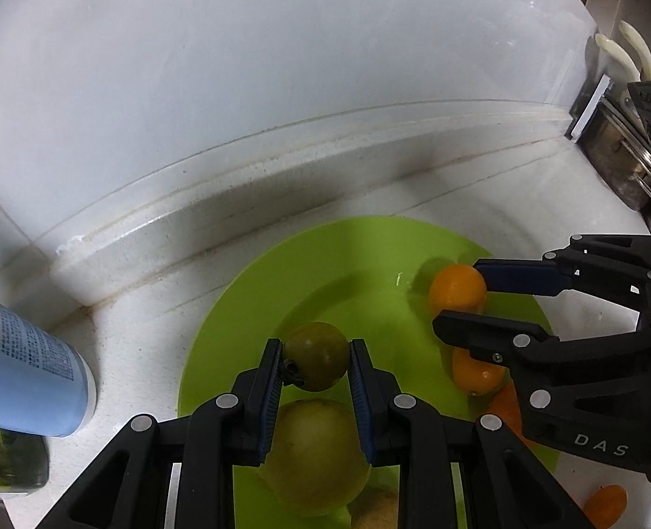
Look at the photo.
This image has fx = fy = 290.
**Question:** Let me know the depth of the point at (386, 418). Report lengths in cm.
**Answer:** 7.2 cm

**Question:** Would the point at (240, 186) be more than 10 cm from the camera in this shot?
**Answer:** yes

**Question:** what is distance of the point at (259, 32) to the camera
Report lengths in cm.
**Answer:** 9.7 cm

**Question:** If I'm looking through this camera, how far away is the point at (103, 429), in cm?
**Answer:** 11.1 cm

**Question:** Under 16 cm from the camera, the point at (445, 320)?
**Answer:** yes

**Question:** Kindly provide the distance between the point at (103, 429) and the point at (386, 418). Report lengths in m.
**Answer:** 0.162 m

